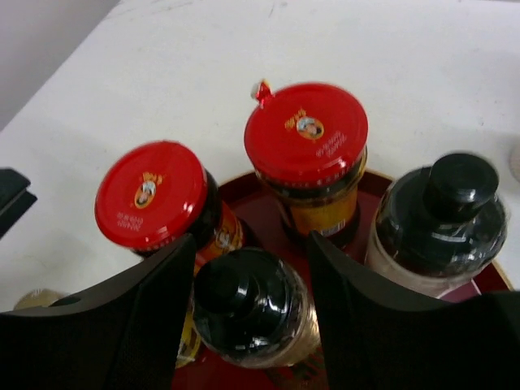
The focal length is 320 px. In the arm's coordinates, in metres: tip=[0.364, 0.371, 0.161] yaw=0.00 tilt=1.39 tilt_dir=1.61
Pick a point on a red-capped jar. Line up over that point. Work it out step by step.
Red-capped jar: at (305, 134)
Where the gripper would land: (260, 252)
Gap right in the image: about 0.030 m
Gap up in the image: about 0.053 m
Image right, in the arm's axes = (cos(yaw), sin(yaw)) = (cos(0.00), sin(0.00)) = (1.000, 0.000)
Image up, in the arm's axes = (-sin(yaw), cos(yaw)) = (0.000, 1.000)
Move = gap right * image right + gap up * image up = 0.030 * (1.000, 0.000) + 0.053 * (0.000, 1.000) = (0.030, 0.053) m
Target = tip + move = (0.364, 0.371) + (0.030, 0.053) = (0.394, 0.424) m
Length of the move = sqrt(0.030^2 + 0.053^2) = 0.061 m
Lined up already (within 0.02 m)? 0.061 >= 0.02, so no
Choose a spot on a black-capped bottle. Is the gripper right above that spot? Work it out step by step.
Black-capped bottle: at (253, 305)
Where the gripper would land: (260, 252)
Gap right in the image: about -0.001 m
Gap up in the image: about -0.029 m
Image right, in the arm's axes = (cos(yaw), sin(yaw)) = (cos(0.00), sin(0.00)) = (1.000, 0.000)
Image up, in the arm's axes = (-sin(yaw), cos(yaw)) = (0.000, 1.000)
Move = gap right * image right + gap up * image up = -0.001 * (1.000, 0.000) + (-0.029) * (0.000, 1.000) = (-0.001, -0.029) m
Target = tip + move = (0.364, 0.371) + (-0.001, -0.029) = (0.363, 0.342) m
Length of the move = sqrt((-0.001)^2 + (-0.029)^2) = 0.029 m
Lined up (within 0.02 m)? 0.029 >= 0.02, so no
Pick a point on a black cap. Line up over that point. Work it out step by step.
Black cap: at (463, 182)
Where the gripper would land: (260, 252)
Gap right in the image: about 0.091 m
Gap up in the image: about 0.011 m
Image right, in the arm's axes = (cos(yaw), sin(yaw)) = (cos(0.00), sin(0.00)) = (1.000, 0.000)
Image up, in the arm's axes = (-sin(yaw), cos(yaw)) = (0.000, 1.000)
Move = gap right * image right + gap up * image up = 0.091 * (1.000, 0.000) + 0.011 * (0.000, 1.000) = (0.091, 0.011) m
Target = tip + move = (0.364, 0.371) + (0.091, 0.011) = (0.455, 0.382) m
Length of the move = sqrt(0.091^2 + 0.011^2) = 0.092 m
Lined up already (within 0.02 m)? 0.092 >= 0.02, so no
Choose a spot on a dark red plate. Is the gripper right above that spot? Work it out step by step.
Dark red plate: at (252, 202)
Where the gripper would land: (260, 252)
Gap right in the image: about -0.034 m
Gap up in the image: about 0.090 m
Image right, in the arm's axes = (cos(yaw), sin(yaw)) = (cos(0.00), sin(0.00)) = (1.000, 0.000)
Image up, in the arm's axes = (-sin(yaw), cos(yaw)) = (0.000, 1.000)
Move = gap right * image right + gap up * image up = -0.034 * (1.000, 0.000) + 0.090 * (0.000, 1.000) = (-0.034, 0.090) m
Target = tip + move = (0.364, 0.371) + (-0.034, 0.090) = (0.330, 0.461) m
Length of the move = sqrt((-0.034)^2 + 0.090^2) = 0.096 m
Lined up (within 0.02 m)? 0.096 >= 0.02, so no
